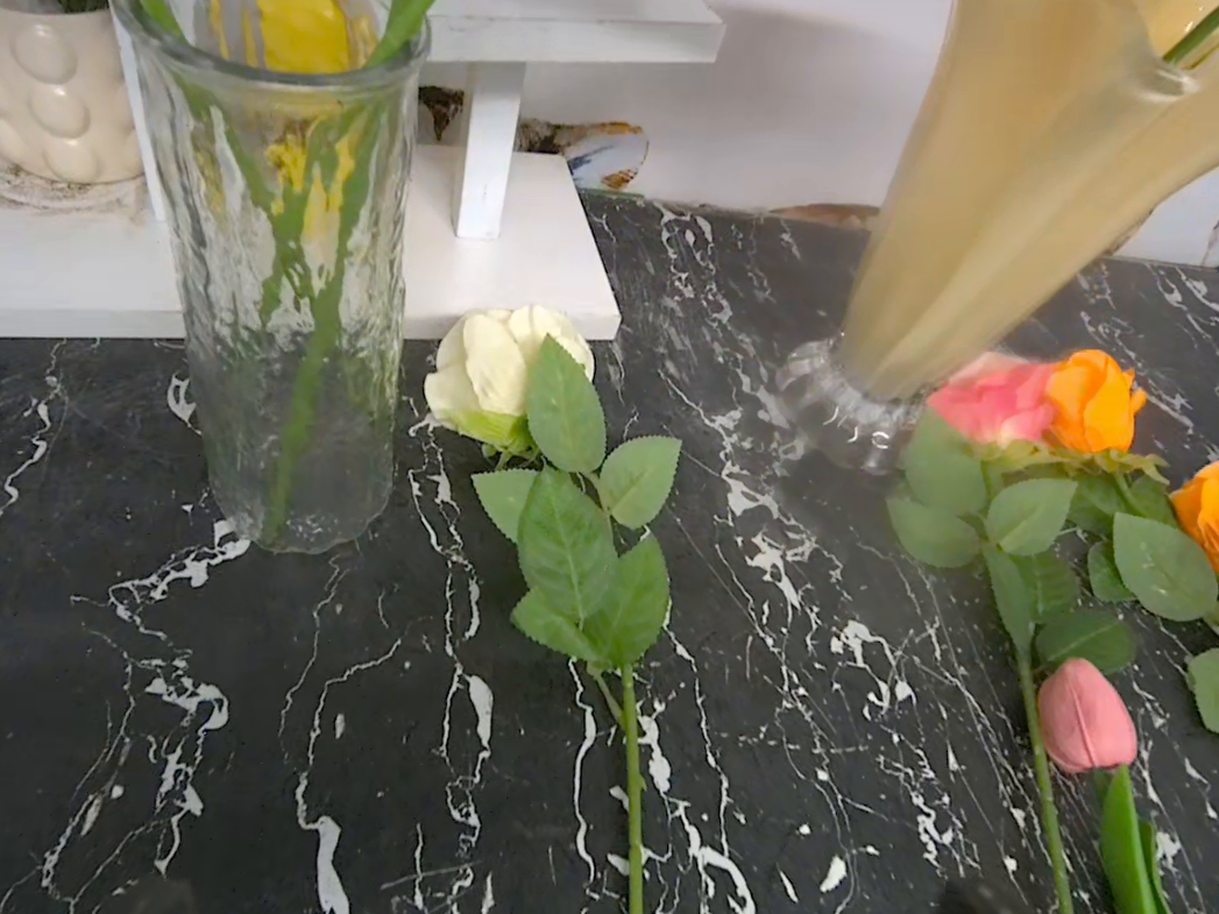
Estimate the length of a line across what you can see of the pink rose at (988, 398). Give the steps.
Actual size ≈ 6.3 cm
Endpoints: (930, 398), (1048, 398)
Size in pixels = 1048 - 930 = 118 px
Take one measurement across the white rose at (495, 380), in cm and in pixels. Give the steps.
Actual size ≈ 7.5 cm
Endpoints: (452, 429), (557, 312)
Size in pixels = sqrt((557 - 452)^2 + (429 - 312)^2) = 157 px
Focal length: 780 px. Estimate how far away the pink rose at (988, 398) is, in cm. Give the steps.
Depth = focal length * actual size / size in pixels = 780 * 6.3 / 118 = 41.6 cm
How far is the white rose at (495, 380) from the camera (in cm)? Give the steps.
Depth = focal length * actual size / size in pixels = 780 * 7.5 / 157 = 37.3 cm
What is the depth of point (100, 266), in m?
0.379
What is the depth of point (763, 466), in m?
0.424
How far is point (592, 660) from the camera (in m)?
0.302
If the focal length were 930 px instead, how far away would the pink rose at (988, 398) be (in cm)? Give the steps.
Depth = focal length * actual size / size in pixels = 930 * 6.3 / 118 = 49.7 cm
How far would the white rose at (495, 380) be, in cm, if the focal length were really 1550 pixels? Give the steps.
Depth = focal length * actual size / size in pixels = 1550 * 7.5 / 157 = 74.0 cm
